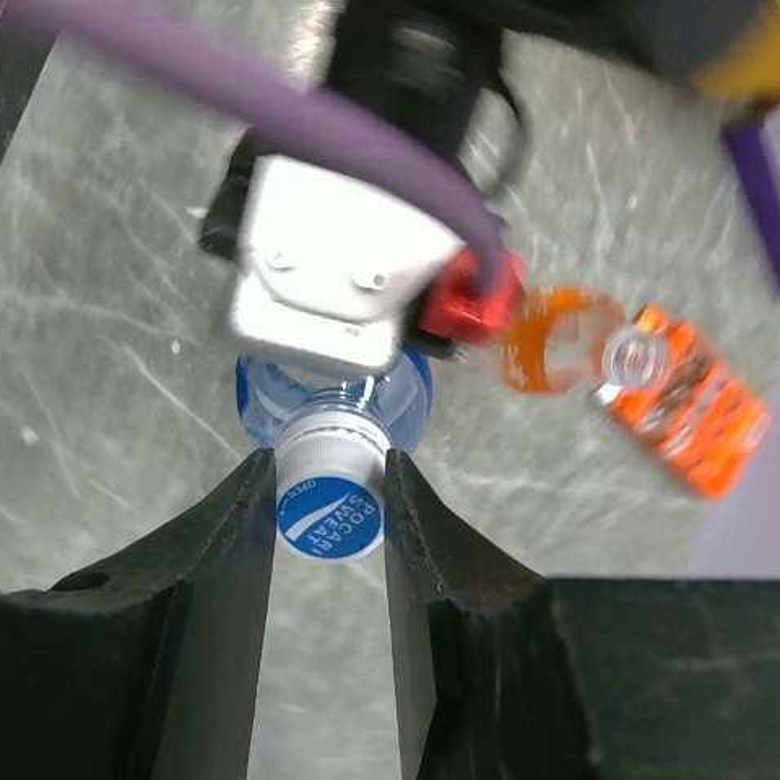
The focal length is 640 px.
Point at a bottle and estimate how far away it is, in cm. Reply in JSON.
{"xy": [572, 337], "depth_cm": 31.1}
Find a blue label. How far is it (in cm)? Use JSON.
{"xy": [330, 519], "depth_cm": 13.9}
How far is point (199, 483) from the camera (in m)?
0.451
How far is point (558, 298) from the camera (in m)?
0.332
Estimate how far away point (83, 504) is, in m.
0.425
